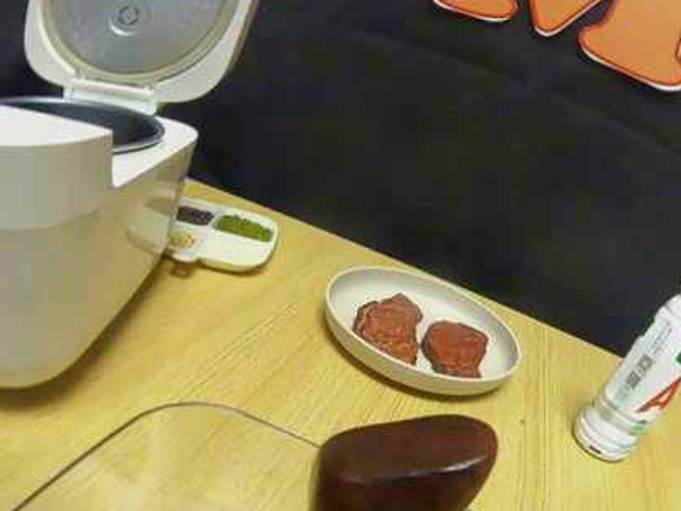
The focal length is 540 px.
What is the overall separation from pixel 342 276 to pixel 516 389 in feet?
0.712

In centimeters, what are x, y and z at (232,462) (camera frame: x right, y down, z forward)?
(-7.0, 14.5, 30.6)

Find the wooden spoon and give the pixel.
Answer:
(392, 506)

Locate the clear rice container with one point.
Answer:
(85, 498)

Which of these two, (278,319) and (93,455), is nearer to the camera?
(93,455)

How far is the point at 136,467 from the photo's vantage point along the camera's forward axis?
275mm

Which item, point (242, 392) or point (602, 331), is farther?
point (602, 331)

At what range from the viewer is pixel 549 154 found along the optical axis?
26.05 inches

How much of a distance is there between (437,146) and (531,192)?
0.484 ft

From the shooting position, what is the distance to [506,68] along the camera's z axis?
0.651 metres

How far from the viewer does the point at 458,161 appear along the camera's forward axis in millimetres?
713

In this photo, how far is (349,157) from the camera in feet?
2.526

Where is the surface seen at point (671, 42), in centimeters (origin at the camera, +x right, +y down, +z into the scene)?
(42.1, -33.8, 54.9)

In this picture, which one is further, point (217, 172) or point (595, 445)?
point (217, 172)

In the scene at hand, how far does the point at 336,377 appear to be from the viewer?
426 mm

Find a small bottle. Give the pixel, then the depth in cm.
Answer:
(650, 371), 37.0 cm

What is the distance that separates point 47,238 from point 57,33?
33.3 cm

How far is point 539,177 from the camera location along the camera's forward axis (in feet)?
2.219

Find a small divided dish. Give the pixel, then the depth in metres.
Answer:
(223, 232), 0.617 metres

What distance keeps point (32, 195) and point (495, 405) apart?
403 mm

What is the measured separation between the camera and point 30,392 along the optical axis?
0.304 meters
